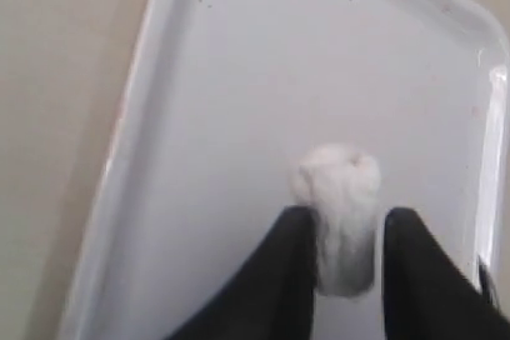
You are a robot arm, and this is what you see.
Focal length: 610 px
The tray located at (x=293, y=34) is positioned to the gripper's left.
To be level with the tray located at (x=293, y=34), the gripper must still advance 4.3 inches.
